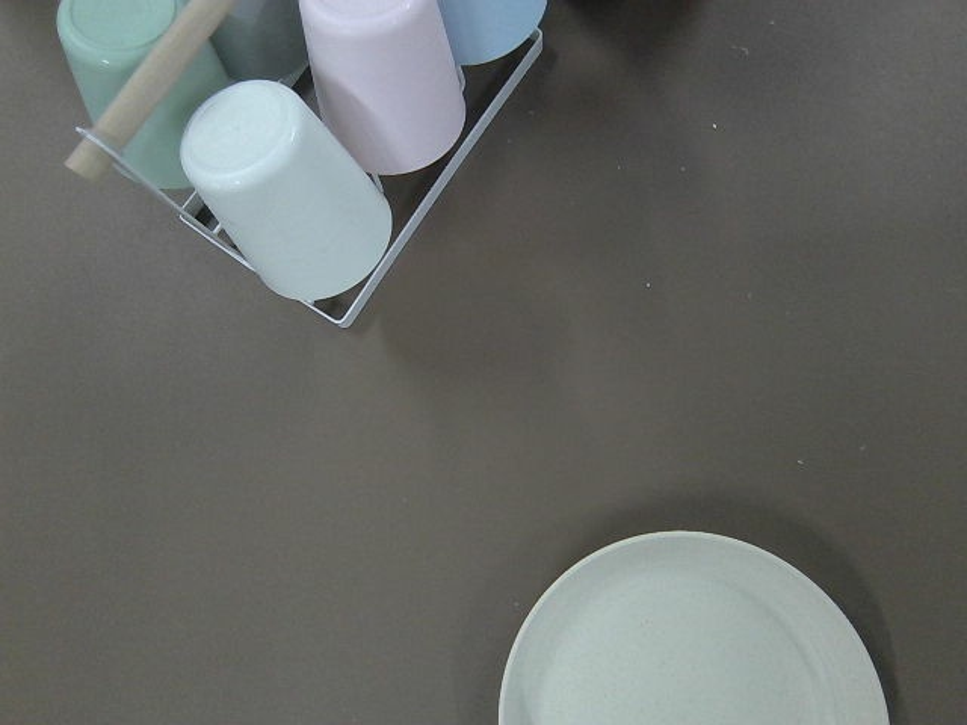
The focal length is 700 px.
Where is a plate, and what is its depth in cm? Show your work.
Pixel: (673, 627)
Edges: (522, 628), (852, 628)
Apparent size = 852 - 522 = 330 px
True size ≈ 17.5 cm
Depth = focal length * true size / apparent size = 700 * 17.5 / 330 = 37.1 cm
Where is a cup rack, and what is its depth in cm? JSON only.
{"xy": [343, 308], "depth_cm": 44.3}
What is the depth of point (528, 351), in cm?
43.0
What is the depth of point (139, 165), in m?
0.34
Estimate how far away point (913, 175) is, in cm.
42.7
